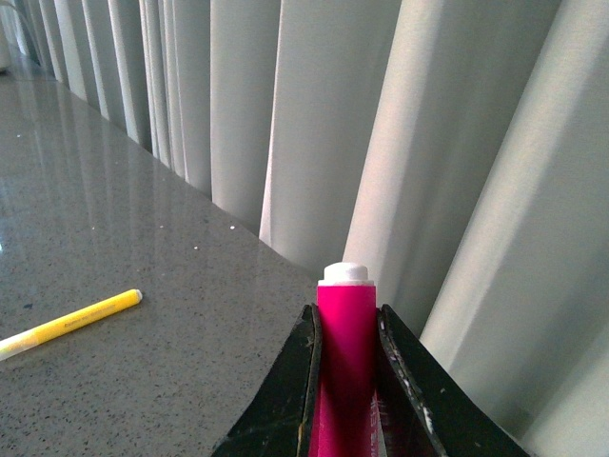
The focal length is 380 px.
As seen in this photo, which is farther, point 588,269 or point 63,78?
point 63,78

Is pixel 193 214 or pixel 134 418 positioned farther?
pixel 193 214

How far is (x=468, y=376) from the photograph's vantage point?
361mm

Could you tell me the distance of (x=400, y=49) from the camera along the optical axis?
290 mm

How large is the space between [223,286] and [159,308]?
7.4 centimetres

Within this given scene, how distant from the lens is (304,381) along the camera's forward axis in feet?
0.23

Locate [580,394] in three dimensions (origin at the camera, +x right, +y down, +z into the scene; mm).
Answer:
(222, 130, 302)

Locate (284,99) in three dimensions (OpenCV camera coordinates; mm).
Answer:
(-21, -141, 399)

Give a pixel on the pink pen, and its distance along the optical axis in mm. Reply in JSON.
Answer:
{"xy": [344, 353], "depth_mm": 87}

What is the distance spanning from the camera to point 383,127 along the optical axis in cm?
32.4

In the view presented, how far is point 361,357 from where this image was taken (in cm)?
8.7

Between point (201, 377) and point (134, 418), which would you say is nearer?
point (134, 418)

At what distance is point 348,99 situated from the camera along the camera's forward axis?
0.38 m

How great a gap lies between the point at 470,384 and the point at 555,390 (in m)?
0.07

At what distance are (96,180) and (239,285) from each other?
13.55 inches

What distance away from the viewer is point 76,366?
0.32 m

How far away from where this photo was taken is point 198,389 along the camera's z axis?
1.042ft

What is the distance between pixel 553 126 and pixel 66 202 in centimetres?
58.6
